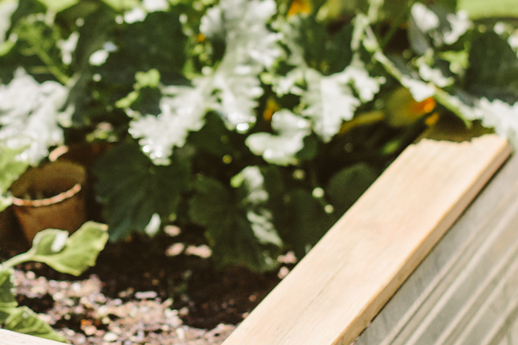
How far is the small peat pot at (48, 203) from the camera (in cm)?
202.3
